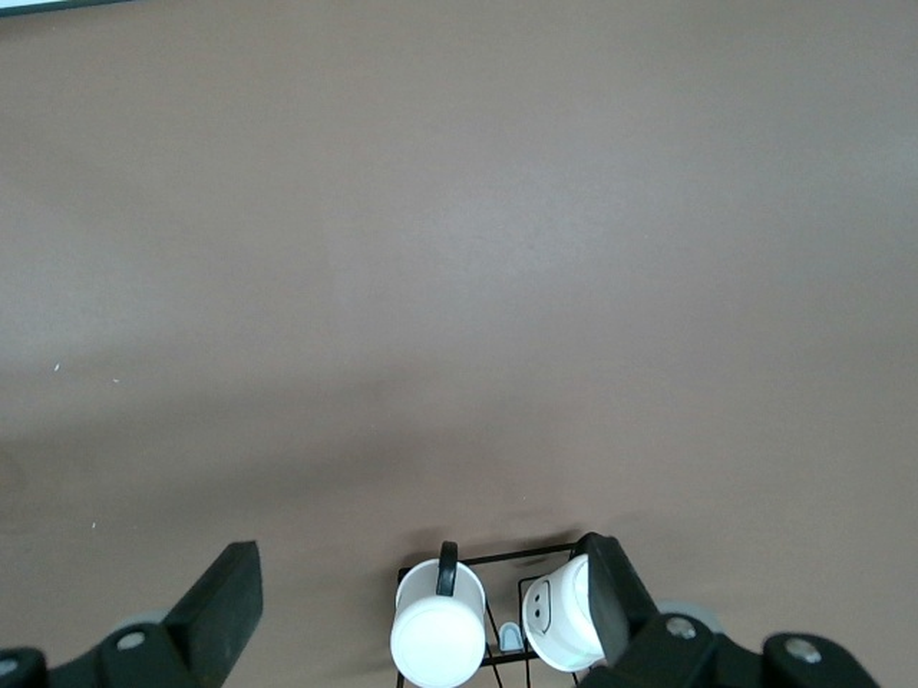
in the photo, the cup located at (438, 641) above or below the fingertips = below
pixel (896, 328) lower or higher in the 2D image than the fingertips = higher
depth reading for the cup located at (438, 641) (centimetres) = 48.5
